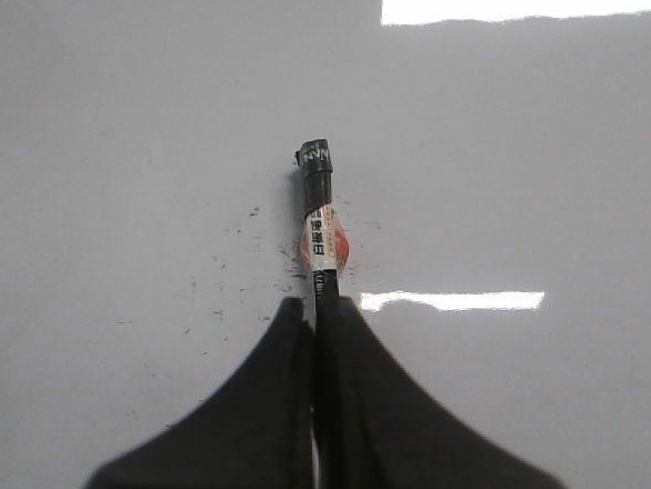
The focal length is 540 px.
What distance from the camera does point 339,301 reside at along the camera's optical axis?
0.116 metres

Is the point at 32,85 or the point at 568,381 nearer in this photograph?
the point at 568,381

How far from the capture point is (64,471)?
1.045ft

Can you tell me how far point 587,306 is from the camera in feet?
1.104

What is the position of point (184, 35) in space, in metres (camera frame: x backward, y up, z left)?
(-0.367, 0.144, 0.096)

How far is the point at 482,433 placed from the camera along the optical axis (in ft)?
1.059

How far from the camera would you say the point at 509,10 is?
1.215 ft

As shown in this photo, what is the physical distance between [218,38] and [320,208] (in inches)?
5.85

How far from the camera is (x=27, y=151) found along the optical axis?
1.156 feet

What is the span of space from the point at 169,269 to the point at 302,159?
10.7 cm

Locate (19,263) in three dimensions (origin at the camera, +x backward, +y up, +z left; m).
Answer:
(-0.340, -0.012, 0.190)

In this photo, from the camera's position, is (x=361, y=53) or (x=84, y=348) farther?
(x=361, y=53)

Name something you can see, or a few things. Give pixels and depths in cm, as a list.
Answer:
- black marker (319, 220): 31.5 cm
- whiteboard (98, 137): 35.4 cm

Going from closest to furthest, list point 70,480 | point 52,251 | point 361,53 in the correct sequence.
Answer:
point 70,480 → point 52,251 → point 361,53

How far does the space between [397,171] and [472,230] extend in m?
0.060

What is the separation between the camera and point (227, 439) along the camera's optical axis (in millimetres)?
67

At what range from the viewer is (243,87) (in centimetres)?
36.0

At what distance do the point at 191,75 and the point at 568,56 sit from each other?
0.833 feet
